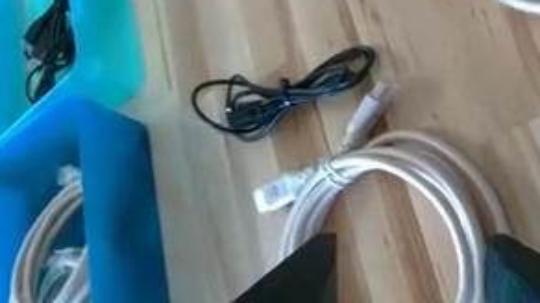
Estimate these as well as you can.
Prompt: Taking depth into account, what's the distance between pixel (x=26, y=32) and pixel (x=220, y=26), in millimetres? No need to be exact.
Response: About 243 millimetres.

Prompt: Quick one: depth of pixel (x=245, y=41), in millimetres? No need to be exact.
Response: About 462 millimetres.

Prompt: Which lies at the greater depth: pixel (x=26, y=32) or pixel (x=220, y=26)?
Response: Pixel (x=26, y=32).

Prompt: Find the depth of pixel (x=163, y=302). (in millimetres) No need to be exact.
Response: About 468 millimetres.

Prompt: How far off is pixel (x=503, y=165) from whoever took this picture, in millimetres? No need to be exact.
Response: About 305 millimetres.

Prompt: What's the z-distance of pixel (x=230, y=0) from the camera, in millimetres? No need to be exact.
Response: About 482 millimetres.

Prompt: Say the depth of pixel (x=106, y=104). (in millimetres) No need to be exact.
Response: About 537 millimetres.

